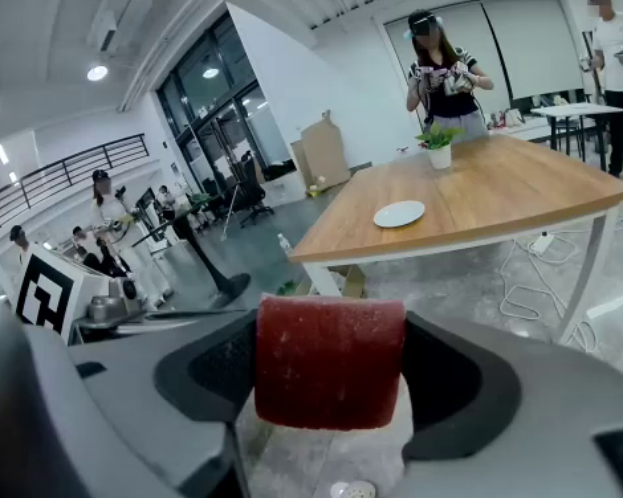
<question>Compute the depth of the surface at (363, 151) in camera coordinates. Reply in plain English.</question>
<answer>The surface at (363, 151) lies at roughly 10ft from the camera.</answer>
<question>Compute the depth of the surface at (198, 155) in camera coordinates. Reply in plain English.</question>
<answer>Along the camera's viewing axis, the surface at (198, 155) is 16ft out.</answer>
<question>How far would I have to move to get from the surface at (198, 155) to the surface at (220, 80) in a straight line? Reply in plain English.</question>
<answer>The direct distance between the surface at (198, 155) and the surface at (220, 80) works out to 7ft.</answer>
